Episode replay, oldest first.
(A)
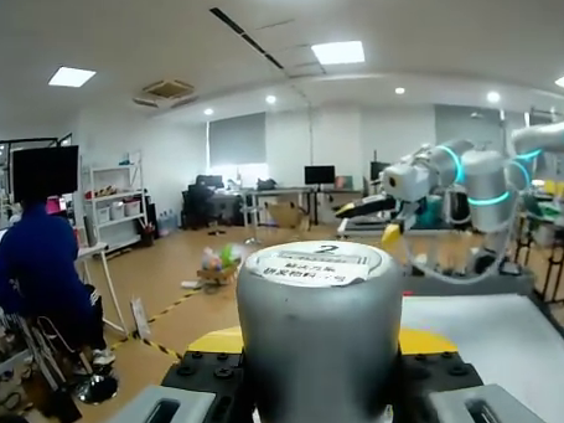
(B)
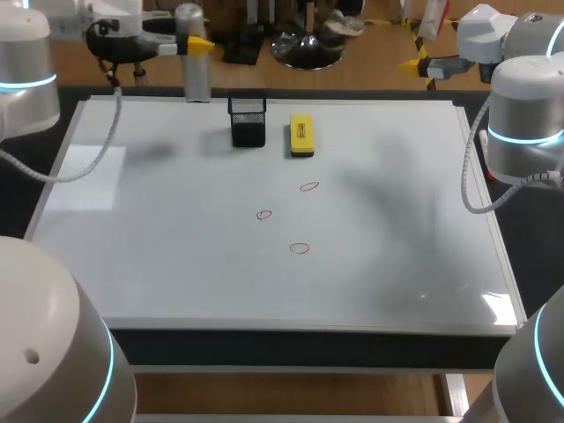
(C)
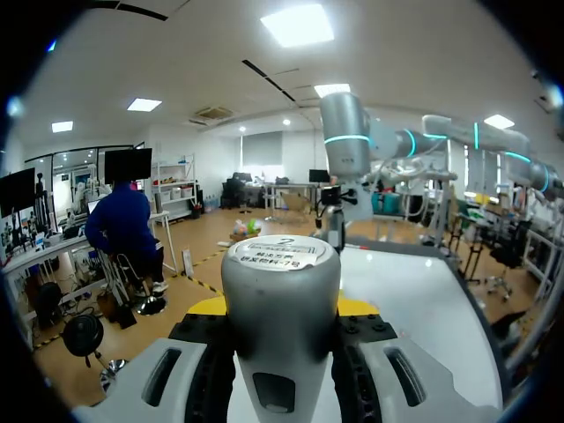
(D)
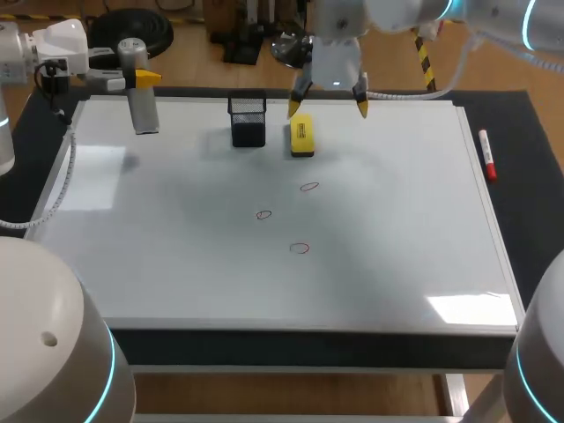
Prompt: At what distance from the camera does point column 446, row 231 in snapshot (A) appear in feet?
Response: 4.5 feet.

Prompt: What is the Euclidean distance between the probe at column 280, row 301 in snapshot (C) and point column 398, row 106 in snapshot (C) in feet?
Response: 14.2 feet.

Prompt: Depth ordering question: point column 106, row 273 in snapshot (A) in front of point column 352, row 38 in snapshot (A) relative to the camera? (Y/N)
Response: Y.

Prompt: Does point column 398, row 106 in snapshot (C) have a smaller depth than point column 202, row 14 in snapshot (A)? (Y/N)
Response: N.

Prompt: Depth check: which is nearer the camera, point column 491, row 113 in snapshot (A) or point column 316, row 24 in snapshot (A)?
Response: Point column 316, row 24 in snapshot (A).

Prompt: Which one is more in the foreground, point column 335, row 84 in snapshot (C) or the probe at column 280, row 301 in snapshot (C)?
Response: The probe at column 280, row 301 in snapshot (C).

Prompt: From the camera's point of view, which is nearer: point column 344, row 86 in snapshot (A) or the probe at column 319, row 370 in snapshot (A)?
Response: The probe at column 319, row 370 in snapshot (A).

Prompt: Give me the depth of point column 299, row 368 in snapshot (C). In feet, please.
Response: 0.2 feet.

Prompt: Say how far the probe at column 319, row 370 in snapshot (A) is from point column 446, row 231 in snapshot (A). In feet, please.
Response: 5.3 feet.

